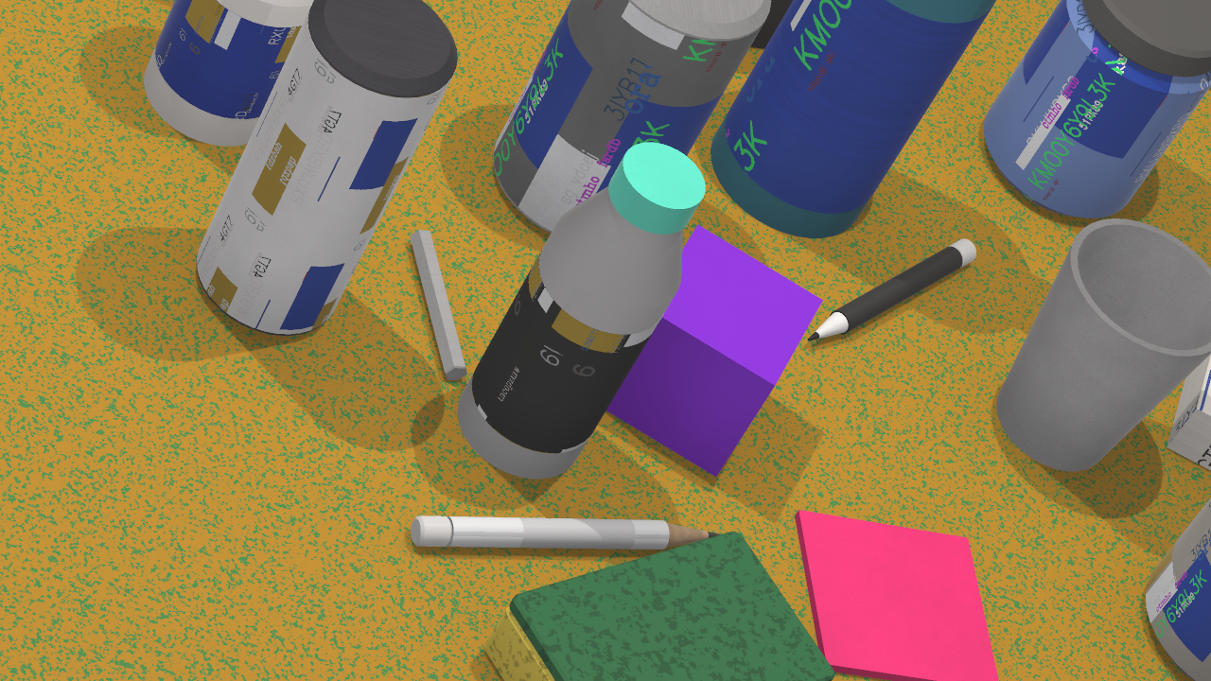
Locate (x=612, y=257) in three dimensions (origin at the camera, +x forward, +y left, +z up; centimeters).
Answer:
(128.2, -0.2, 2.8)

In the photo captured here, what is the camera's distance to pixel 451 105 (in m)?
1.468

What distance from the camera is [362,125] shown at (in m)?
1.272

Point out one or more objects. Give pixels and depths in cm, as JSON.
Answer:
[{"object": "cup", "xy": [1097, 363], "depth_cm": 141.5}, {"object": "block", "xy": [714, 352], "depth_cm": 135.6}]

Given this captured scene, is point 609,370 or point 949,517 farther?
point 949,517

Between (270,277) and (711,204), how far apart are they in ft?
0.750

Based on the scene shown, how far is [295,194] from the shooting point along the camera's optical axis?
1298 millimetres

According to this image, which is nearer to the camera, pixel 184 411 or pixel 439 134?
pixel 184 411

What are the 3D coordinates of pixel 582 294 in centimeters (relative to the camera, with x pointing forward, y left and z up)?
(129.0, 0.8, 1.6)

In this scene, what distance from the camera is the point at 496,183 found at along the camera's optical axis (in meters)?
1.449

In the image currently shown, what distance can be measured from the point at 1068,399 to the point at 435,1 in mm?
296

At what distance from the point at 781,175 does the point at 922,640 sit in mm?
206

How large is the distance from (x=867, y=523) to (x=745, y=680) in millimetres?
130

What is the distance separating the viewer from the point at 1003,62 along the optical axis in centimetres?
161.8

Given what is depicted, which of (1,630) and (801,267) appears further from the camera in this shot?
(801,267)

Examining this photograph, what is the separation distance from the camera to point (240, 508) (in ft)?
4.248

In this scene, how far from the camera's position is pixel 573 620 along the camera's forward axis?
1277mm

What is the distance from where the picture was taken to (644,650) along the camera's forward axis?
4.202 ft
